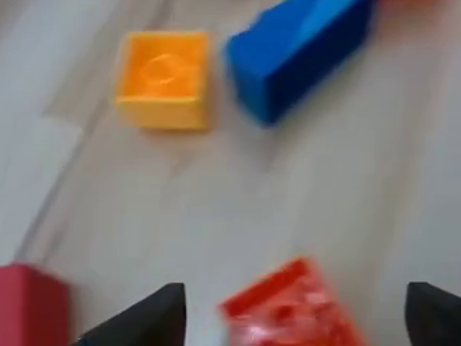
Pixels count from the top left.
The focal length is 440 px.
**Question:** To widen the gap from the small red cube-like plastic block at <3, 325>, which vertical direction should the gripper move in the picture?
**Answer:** up

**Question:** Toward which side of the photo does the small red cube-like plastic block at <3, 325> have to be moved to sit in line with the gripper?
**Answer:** right

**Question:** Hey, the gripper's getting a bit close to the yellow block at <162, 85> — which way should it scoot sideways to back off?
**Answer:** right

